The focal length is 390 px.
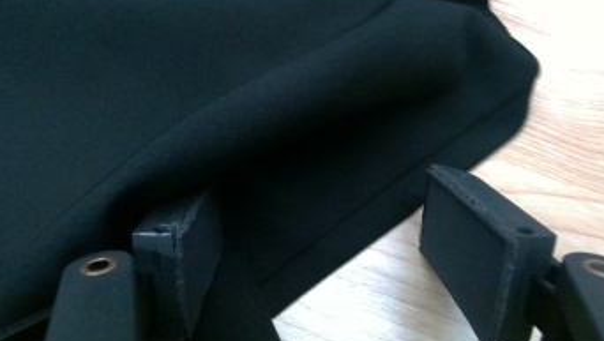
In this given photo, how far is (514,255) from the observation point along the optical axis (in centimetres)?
6.5

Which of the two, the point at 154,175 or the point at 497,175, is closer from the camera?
the point at 154,175

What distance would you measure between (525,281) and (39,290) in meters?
0.09

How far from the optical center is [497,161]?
0.11 metres

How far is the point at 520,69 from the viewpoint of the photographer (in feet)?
0.41

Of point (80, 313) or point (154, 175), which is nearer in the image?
point (80, 313)

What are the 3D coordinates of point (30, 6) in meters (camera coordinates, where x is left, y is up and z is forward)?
(0.095, 0.057, 0.129)

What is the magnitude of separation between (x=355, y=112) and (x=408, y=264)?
46 millimetres

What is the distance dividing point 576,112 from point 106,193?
149 mm

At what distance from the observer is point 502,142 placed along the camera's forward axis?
0.370ft

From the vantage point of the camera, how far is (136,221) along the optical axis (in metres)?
0.08

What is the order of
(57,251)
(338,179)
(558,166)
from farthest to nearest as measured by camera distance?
(558,166), (338,179), (57,251)

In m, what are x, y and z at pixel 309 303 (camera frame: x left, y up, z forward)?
(-0.002, -0.034, 0.100)

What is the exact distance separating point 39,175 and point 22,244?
20 millimetres

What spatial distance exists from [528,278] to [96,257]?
0.07 meters

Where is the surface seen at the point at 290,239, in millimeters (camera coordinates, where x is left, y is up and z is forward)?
(3, -17, 95)

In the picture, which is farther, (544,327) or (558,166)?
(558,166)

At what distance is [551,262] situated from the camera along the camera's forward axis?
0.07 metres

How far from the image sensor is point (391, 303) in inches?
4.22

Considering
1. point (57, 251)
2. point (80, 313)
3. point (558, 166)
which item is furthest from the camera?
point (558, 166)

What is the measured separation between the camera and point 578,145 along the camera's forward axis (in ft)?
0.42

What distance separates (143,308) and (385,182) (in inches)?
2.58

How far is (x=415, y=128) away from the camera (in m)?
0.11
